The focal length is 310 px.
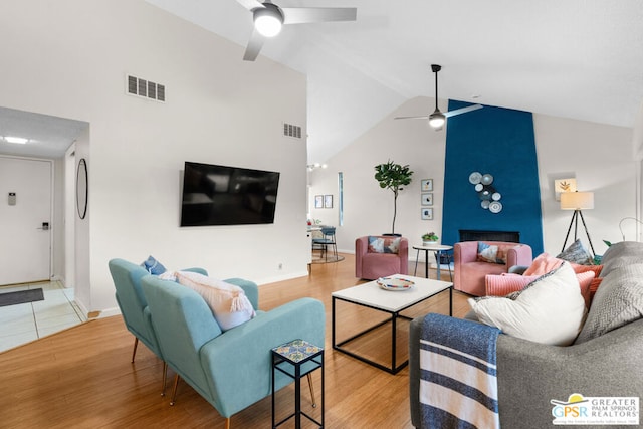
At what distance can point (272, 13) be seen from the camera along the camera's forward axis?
92.7 inches

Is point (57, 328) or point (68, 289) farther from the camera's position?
point (68, 289)

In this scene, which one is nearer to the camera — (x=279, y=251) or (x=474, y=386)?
(x=474, y=386)

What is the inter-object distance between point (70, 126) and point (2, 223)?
269 centimetres

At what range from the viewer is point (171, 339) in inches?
69.1

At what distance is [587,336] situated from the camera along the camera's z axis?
1.24m

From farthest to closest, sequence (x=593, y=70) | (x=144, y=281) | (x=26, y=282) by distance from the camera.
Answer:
(x=26, y=282), (x=593, y=70), (x=144, y=281)

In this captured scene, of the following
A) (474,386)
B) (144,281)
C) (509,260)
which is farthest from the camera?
(509,260)

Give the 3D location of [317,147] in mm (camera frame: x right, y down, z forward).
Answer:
(-98, -1873, 8500)

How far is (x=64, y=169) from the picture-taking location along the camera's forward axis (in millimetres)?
4992

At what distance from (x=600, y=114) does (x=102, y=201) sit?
22.0 feet

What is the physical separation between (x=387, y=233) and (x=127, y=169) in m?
5.75

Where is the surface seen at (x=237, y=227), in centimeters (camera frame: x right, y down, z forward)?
(-130, 20, 474)

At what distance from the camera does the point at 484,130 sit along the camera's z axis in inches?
241

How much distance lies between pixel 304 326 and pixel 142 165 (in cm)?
313

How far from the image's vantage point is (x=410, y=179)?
7152 mm

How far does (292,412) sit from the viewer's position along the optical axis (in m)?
1.94

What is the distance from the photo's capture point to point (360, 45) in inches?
172

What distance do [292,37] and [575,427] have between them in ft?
16.9

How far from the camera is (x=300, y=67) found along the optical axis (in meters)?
5.42

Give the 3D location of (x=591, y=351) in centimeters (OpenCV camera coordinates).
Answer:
(97, 49, 110)

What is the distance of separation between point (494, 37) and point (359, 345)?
10.7ft
